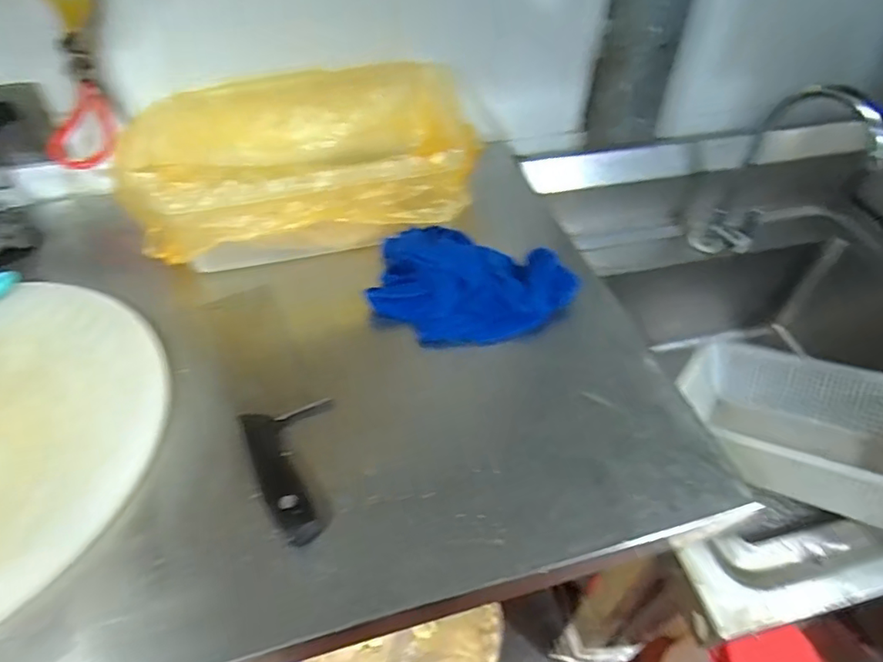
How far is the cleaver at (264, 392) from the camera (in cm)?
49.2
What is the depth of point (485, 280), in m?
0.551
